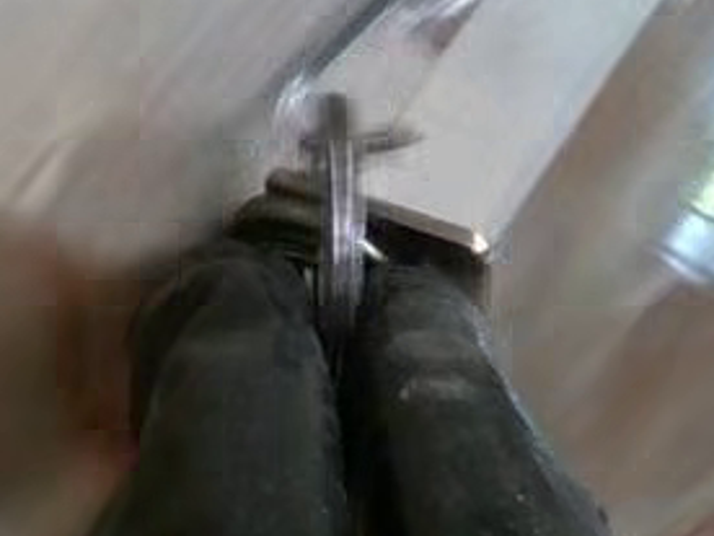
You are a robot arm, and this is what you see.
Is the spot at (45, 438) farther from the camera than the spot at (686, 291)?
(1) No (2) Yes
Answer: (1) No
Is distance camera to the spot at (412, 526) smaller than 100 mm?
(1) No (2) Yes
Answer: (2) Yes
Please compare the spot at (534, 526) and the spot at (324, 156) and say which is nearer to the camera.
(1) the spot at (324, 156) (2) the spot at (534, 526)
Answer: (2) the spot at (534, 526)
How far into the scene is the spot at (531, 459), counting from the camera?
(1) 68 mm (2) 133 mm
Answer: (1) 68 mm
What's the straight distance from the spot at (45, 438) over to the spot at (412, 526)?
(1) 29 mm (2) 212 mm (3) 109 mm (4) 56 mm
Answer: (4) 56 mm
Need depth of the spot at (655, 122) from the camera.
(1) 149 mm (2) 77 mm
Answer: (1) 149 mm
